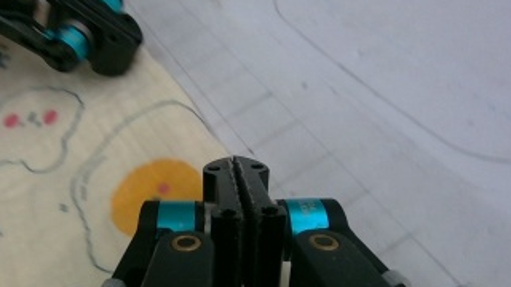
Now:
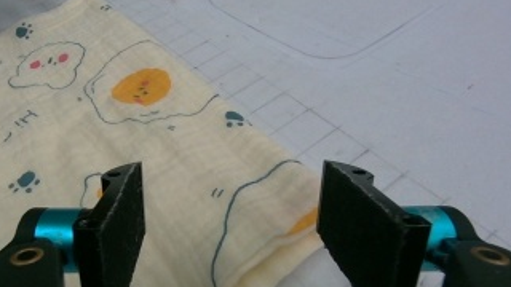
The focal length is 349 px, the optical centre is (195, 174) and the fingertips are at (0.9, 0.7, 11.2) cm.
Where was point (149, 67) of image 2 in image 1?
[171, 157]
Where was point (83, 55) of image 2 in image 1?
[78, 116]
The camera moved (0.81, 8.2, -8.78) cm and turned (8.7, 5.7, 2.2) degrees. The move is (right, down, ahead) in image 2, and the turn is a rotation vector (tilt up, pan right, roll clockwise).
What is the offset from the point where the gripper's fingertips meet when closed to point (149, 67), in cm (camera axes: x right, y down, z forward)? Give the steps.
Match in image 1: (171, 157)
Lens distortion: small
Corrected for the turn = (171, 157) rotated by (-8.7, -5.7, -2.2) degrees = (136, 212)
Disparity in y = 212 - 67 = 145 px
Pixels from centre = 212 - 174 = 38 px
Depth = (focal length * move down - pixels from centre * move ahead) / disparity = (349 * 8.2 - 38 * (-8.78)) / 145 = (2861.8 - (-333.64)) / 145 = 3195.44 / 145 = 22.0 cm
Right of the camera = (x - centre x) * depth / focal length = (149 - 195) * 22.0 / 349 = -2.9 cm
Down from the camera = (y - centre y) * depth / focal length = (67 - 174) * 22.0 / 349 = -6.7 cm
From the fingertips = (right, down, depth) - fingertips = (-2.9, -6.7, 22.0) - (0.9, 0.7, 11.2) = (-3.8, -7.4, 10.8) cm
Between the fingers? no
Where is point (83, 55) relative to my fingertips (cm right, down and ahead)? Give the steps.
Match in image 1: (78, 116)
Lens distortion: small
Corrected for the turn = (78, 116) rotated by (-8.7, -5.7, -2.2) degrees = (38, 174)
Disparity in y = 174 - 55 = 119 px
Pixels from centre = 174 - 174 = 0 px
Depth = (focal length * move down - pixels from centre * move ahead) / disparity = (349 * 8.2 - 0 * (-8.78)) / 119 = (2861.8 - 0) / 119 = 2861.8 / 119 = 24.0 cm
Right of the camera ≈ -7.8 cm
Down from the camera ≈ -8.3 cm
From the fingertips = (right, down, depth) - fingertips = (-7.8, -8.3, 24.0) - (0.9, 0.7, 11.2) = (-8.7, -9.0, 12.8) cm
Between the fingers? no
